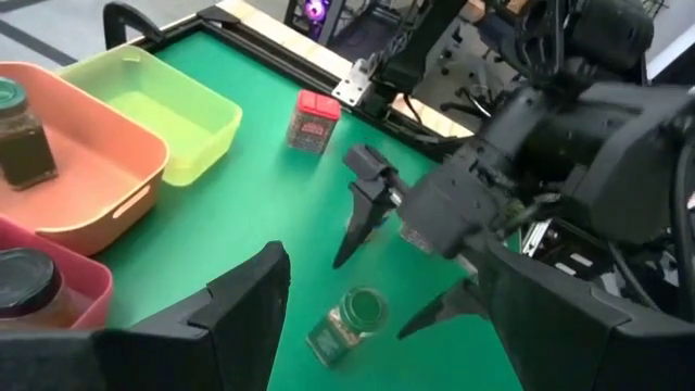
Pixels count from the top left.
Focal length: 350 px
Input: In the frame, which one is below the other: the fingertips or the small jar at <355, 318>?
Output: The small jar at <355, 318>
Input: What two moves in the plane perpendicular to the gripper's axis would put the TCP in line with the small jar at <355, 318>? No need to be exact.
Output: Left: 0.01 m / down: 0.15 m
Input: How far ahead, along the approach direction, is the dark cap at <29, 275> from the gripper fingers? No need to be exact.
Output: ~0.11 m
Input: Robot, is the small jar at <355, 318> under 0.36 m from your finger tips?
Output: Yes
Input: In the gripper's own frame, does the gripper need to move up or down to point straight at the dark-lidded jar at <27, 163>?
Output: Down
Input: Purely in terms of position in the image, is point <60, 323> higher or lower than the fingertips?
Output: Lower
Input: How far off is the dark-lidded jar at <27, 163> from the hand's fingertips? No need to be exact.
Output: ~0.42 m
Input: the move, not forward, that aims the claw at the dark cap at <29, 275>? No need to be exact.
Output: Left: 0.23 m / down: 0.07 m
